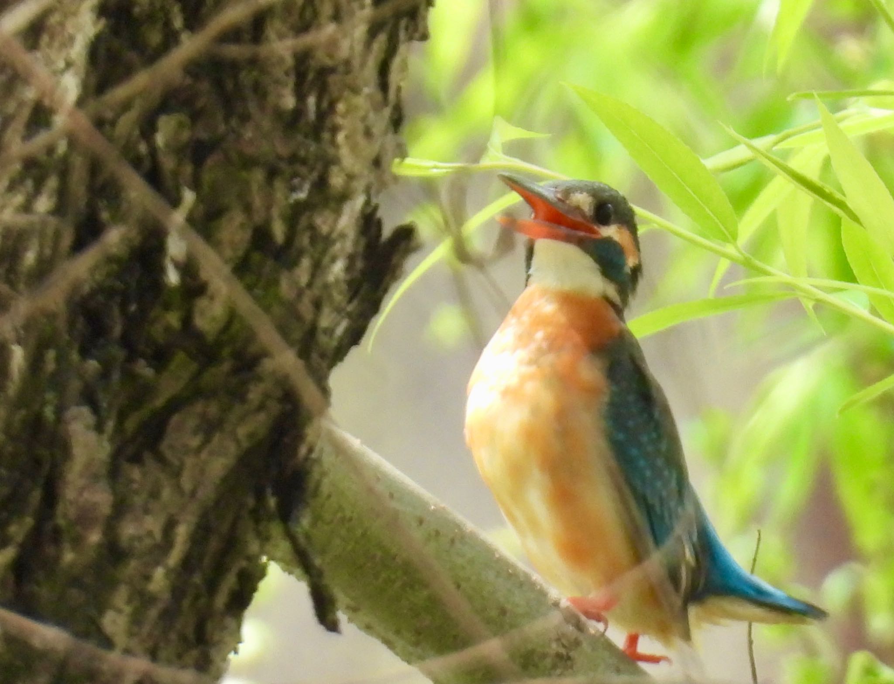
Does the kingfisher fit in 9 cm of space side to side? Yes
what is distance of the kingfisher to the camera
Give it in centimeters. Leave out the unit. 42.3
